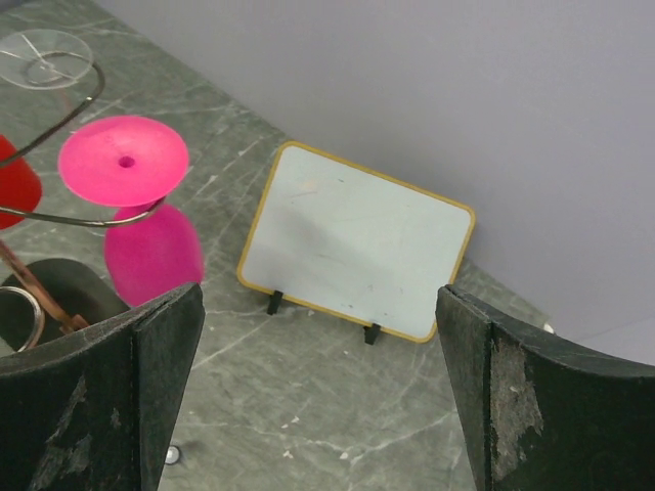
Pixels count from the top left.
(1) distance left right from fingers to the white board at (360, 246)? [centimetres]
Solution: Approximately 4 centimetres right.
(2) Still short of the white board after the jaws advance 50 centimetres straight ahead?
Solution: no
